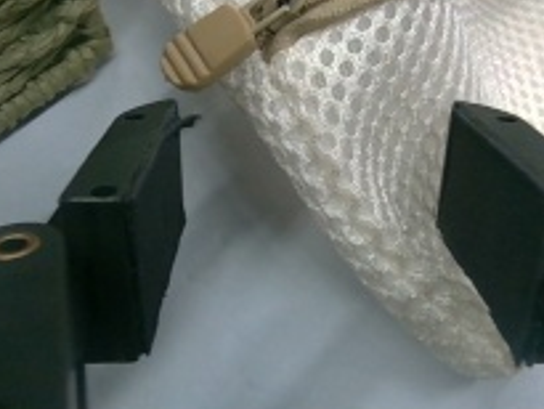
For this image, determine the depth of the surface at x=210, y=1. (in cm) Leave out the unit.
9.4
nearer the camera? the surface at x=147, y=11 or the surface at x=348, y=402
surface at x=348, y=402
What's the distance to the surface at x=362, y=131 from the camera position? (in cm) Leave out the unit.
9.7
depth from camera for the surface at x=473, y=30
(in cm) Leave out the unit.
12.3
